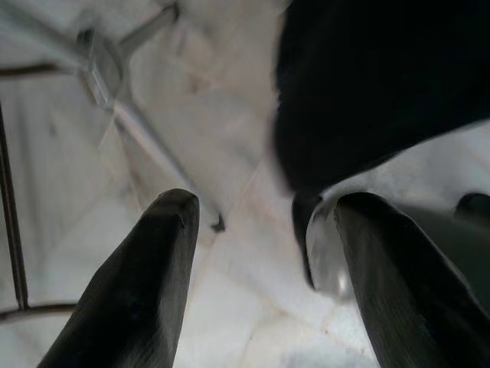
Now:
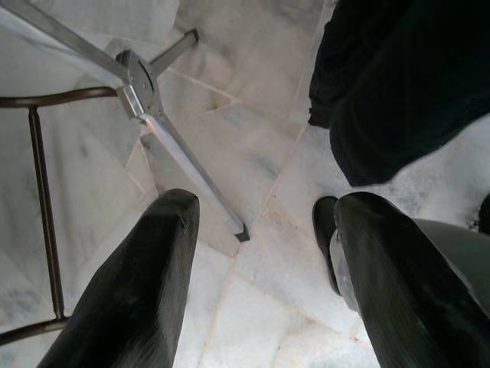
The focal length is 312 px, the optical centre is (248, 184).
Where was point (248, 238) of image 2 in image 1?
[223, 229]
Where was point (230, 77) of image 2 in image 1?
[212, 58]
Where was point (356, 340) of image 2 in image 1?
[326, 332]
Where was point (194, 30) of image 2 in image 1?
[175, 4]
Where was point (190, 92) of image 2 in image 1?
[168, 72]
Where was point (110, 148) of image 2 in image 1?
[81, 128]
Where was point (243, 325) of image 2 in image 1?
[215, 315]
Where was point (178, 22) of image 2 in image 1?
out of view
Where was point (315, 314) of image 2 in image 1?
[288, 306]
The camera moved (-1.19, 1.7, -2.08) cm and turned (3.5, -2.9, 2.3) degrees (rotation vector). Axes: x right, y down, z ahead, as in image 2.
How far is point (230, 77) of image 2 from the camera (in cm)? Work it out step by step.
In image 1: (212, 58)
Lens distortion: small
Without the rotation = (212, 58) rotated by (-3.5, 2.9, -2.3) degrees = (224, 81)
Disparity in x = 224 - 230 = -6 px, too small to triangulate
Depth ≈ 63.3 cm
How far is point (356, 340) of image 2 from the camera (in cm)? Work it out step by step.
In image 1: (326, 332)
Lens distortion: small
Without the rotation = (326, 332) rotated by (-3.5, 2.9, -2.3) degrees = (352, 355)
Disparity in y = 355 - 340 = 15 px
Pixels from centre = 355 - 184 = 171 px
Depth = (focal length · move down - pixels from centre · move ahead) / disparity = (312 · 1.7 - 171 · (-2.08)) / 15 = (530.4 - (-355.68)) / 15 = 886.08 / 15 = 59.1 cm
